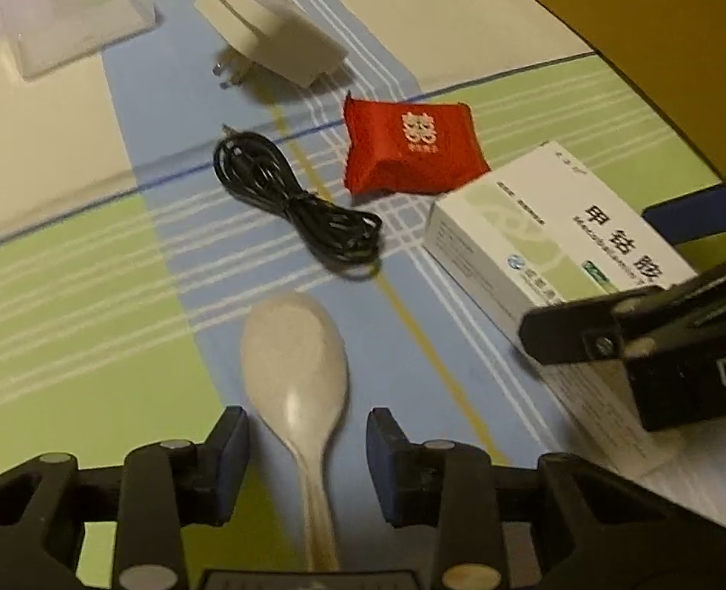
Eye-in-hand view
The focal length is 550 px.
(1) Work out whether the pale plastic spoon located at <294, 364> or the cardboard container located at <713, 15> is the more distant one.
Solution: The cardboard container
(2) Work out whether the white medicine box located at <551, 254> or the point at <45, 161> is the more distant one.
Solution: The point at <45, 161>
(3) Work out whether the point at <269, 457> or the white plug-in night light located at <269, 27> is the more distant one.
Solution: The white plug-in night light located at <269, 27>
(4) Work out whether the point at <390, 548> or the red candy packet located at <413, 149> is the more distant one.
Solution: The red candy packet located at <413, 149>
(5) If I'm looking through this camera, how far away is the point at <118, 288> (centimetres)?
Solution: 18.8 centimetres
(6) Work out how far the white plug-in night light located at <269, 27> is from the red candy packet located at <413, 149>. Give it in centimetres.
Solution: 7.6 centimetres
